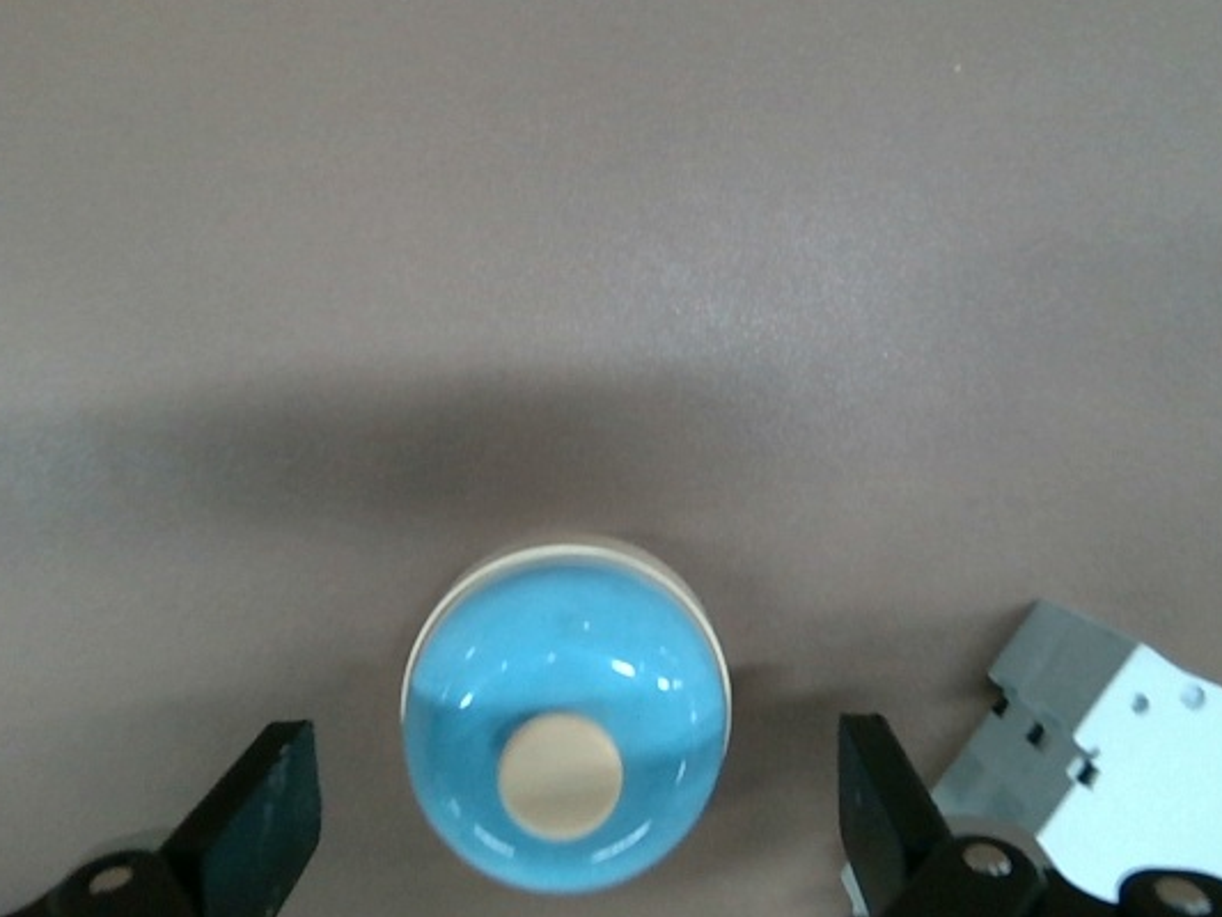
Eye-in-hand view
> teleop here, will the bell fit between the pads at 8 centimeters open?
Yes.
